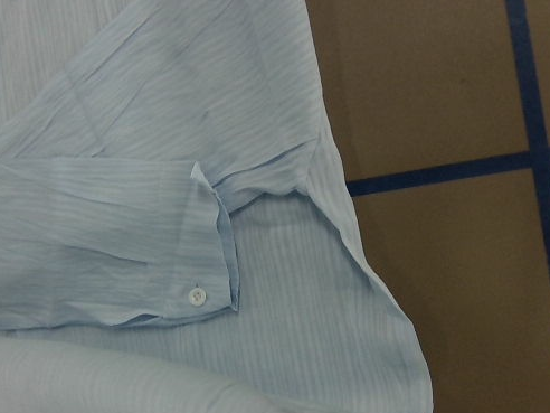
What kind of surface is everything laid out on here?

It is a flat brown surface marked with dark blue lines.

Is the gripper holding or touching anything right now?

No gripper is visible holding anything.

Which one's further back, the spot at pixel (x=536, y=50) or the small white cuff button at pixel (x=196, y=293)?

The small white cuff button at pixel (x=196, y=293) lies farther out.

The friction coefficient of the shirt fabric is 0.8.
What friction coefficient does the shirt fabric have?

0.8

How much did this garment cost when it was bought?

The photo can't tell us what the garment cost.

